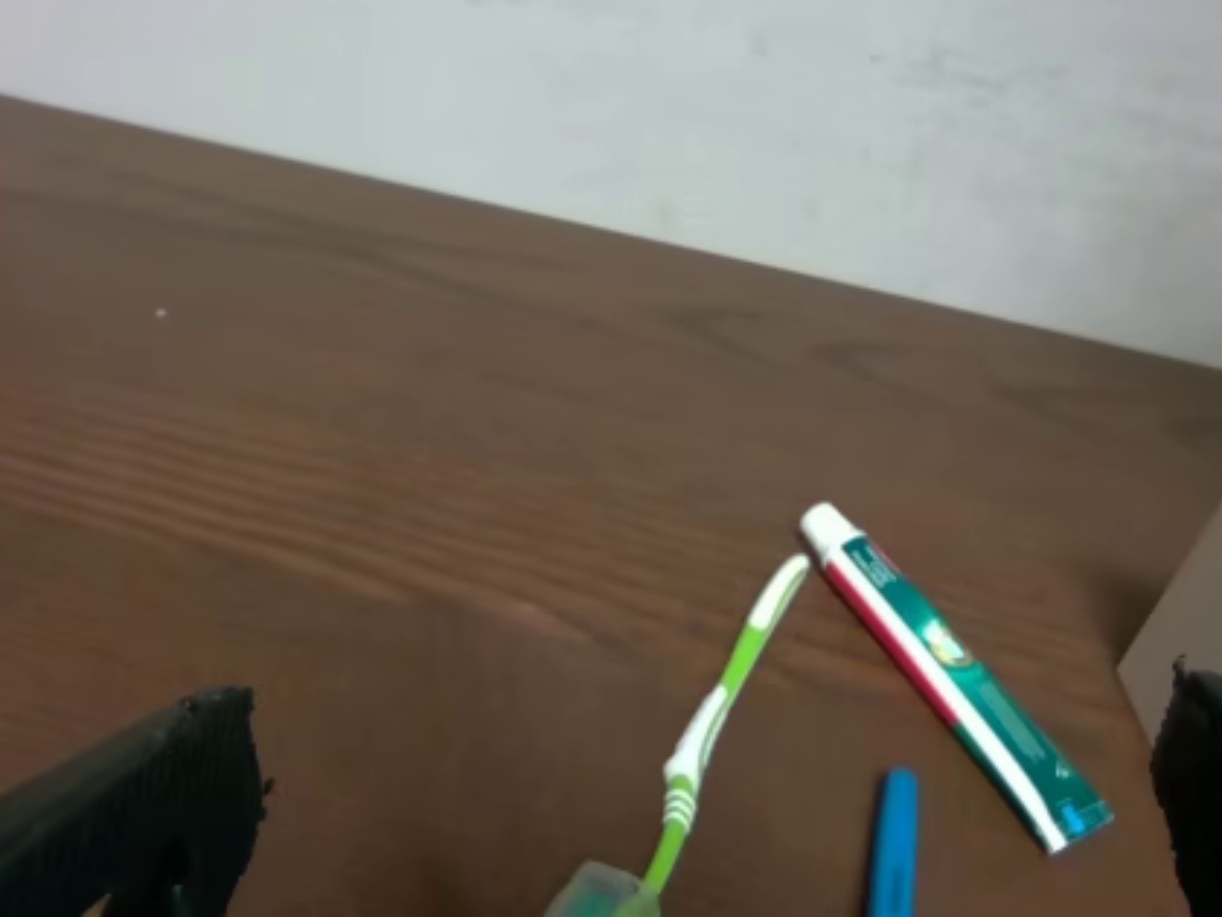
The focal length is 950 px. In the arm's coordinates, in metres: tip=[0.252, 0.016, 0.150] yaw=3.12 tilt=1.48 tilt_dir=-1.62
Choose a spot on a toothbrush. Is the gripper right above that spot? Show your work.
Toothbrush: at (688, 767)
Going straight down, the gripper lands: below the picture
Offset right in the picture ≈ 0.035 m
Offset up in the picture ≈ 0.116 m
Picture right, in the arm's axes = (cos(yaw), sin(yaw)) = (cos(3.12), sin(3.12)) = (-1.000, 0.022)
Picture up, in the arm's axes = (-sin(yaw), cos(yaw)) = (-0.022, -1.000)
Move = offset right · picture right + offset up · picture up = 0.035 · (-1.000, 0.022) + 0.116 · (-0.022, -1.000) = (-0.038, -0.115) m
Target = tip + move = (0.252, 0.016) + (-0.038, -0.115) = (0.214, -0.099) m
Length of the move = √((-0.038)² + (-0.115)²) = 0.121 m
Lined up (within 0.02 m)? 0.121 ≥ 0.02, so no
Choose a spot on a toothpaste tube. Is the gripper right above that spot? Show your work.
Toothpaste tube: at (1054, 802)
Going straight down, the gripper lands: below the picture
Offset right in the picture ≈ 0.149 m
Offset up in the picture ≈ 0.118 m
Picture right, in the arm's axes = (cos(yaw), sin(yaw)) = (cos(3.12), sin(3.12)) = (-1.000, 0.022)
Picture up, in the arm's axes = (-sin(yaw), cos(yaw)) = (-0.022, -1.000)
Move = offset right · picture right + offset up · picture up = 0.149 · (-1.000, 0.022) + 0.118 · (-0.022, -1.000) = (-0.152, -0.115) m
Target = tip + move = (0.252, 0.016) + (-0.152, -0.115) = (0.100, -0.099) m
Length of the move = √((-0.152)² + (-0.115)²) = 0.191 m
Lined up (within 0.02 m)? 0.191 ≥ 0.02, so no
